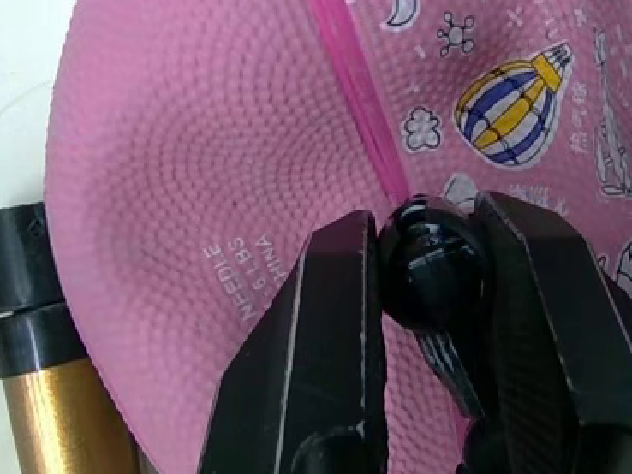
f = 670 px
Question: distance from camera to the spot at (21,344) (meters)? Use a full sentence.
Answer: The z-distance from the camera to the spot at (21,344) is 0.16 meters.

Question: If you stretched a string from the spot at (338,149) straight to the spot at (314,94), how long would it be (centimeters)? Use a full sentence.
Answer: The distance separating the spot at (338,149) and the spot at (314,94) is roughly 1 centimeter.

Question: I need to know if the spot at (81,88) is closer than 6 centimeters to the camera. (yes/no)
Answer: no

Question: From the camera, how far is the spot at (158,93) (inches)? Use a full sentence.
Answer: The depth of the spot at (158,93) is 4 inches.

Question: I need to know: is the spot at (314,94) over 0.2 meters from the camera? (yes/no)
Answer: no

